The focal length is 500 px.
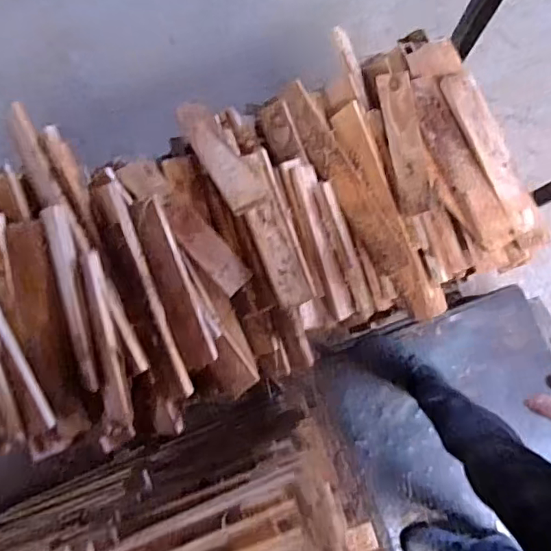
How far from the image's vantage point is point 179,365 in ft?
2.807

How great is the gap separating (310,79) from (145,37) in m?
0.746

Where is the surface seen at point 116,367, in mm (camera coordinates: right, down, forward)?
(-266, 154, 833)

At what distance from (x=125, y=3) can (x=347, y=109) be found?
158.3 cm

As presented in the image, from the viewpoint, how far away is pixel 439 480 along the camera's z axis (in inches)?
42.27

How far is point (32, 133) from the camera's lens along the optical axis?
0.892 meters

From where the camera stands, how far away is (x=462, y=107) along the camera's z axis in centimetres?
103.2

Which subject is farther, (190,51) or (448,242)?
(190,51)

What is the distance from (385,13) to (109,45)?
3.901ft

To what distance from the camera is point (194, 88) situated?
2.272 metres

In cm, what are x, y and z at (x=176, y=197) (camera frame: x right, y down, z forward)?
(-19.1, -15.0, 96.1)

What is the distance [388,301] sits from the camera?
1083 mm

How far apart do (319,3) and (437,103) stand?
1.413 meters

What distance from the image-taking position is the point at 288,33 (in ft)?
7.256

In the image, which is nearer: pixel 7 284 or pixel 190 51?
pixel 7 284

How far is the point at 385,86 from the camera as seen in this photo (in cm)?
103.8

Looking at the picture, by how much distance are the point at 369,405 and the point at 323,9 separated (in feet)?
5.913

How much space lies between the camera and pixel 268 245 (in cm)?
95.6

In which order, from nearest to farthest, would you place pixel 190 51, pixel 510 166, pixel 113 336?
1. pixel 113 336
2. pixel 510 166
3. pixel 190 51

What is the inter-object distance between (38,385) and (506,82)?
205.6 centimetres

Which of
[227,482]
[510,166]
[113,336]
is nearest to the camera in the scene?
[113,336]

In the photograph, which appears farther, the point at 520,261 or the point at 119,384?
the point at 520,261

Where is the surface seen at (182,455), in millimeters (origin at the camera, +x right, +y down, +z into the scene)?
(-259, 502, 1395)
